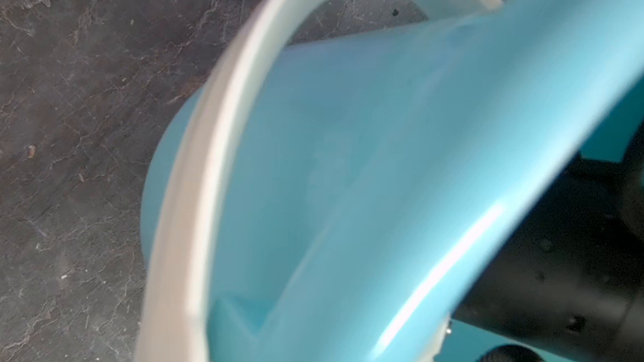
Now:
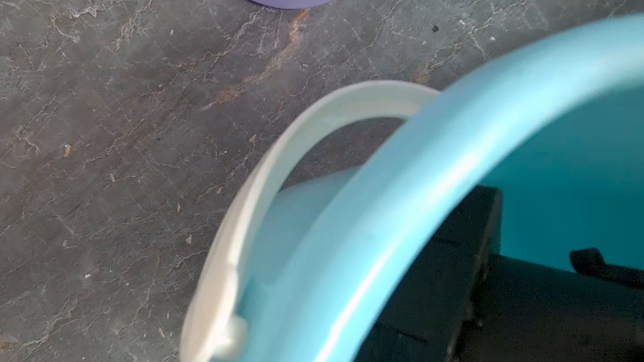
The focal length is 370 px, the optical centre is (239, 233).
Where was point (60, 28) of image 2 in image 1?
[13, 21]
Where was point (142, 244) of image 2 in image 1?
[116, 242]
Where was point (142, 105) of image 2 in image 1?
[106, 101]
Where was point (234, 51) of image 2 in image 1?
[196, 41]
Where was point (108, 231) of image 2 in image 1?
[81, 232]
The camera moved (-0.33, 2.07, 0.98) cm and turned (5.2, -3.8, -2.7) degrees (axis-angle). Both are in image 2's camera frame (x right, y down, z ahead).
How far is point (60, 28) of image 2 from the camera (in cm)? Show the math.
Same point in image 1: (13, 21)
Lens distortion: small, but non-square pixels can throw off triangulation
Depth by eye ≈ 28.9 cm
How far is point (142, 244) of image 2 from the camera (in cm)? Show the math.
Same point in image 1: (116, 242)
Lens distortion: small
With the camera's turn undone = (116, 242) rotated by (-5.2, 3.8, 2.7) degrees = (141, 270)
Parallax in y = 270 - 244 = 26 px
Pixels from centre = 270 - 233 = 37 px
Depth = (focal length * move down - pixels from centre * move ahead) / parallax = (370 * 2.07 - 37 * 0.98) / 26 = (765.9 - 36.26) / 26 = 729.64 / 26 = 28.1 cm
